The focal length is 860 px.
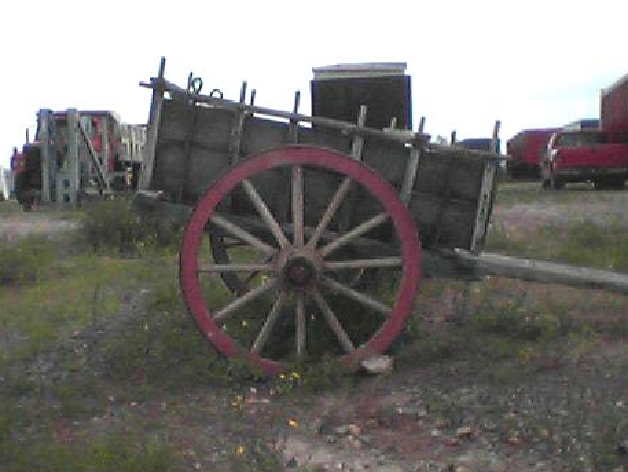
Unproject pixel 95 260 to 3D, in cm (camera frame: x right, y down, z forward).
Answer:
(-257, 29, 1002)

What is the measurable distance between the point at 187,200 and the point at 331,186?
107 centimetres

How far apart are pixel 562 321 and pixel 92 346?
11.8 feet

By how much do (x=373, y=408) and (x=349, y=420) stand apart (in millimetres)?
206

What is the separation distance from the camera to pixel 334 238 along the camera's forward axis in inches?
238

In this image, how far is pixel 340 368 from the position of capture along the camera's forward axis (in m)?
5.68

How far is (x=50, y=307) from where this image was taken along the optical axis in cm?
770

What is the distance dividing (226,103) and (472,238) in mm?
1953

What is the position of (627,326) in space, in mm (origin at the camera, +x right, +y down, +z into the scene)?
(2316, 672, 6430)

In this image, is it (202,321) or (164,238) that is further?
(164,238)

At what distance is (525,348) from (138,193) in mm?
2956

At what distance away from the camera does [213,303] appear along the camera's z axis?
7.23 metres

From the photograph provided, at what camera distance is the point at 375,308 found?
5925 millimetres

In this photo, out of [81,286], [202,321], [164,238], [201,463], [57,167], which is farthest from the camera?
[57,167]

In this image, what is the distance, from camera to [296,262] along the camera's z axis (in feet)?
18.9

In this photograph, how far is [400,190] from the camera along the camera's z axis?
6000 millimetres

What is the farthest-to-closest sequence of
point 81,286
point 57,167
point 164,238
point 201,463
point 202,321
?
point 57,167 > point 164,238 > point 81,286 > point 202,321 > point 201,463

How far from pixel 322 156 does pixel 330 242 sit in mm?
617

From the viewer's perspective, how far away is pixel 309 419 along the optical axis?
5121 mm

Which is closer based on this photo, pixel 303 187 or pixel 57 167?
pixel 303 187

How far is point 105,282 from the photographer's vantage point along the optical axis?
857 cm

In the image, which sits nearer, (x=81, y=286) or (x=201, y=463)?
(x=201, y=463)

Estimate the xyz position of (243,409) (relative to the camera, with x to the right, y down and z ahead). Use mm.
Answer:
(-433, 1069, 5266)
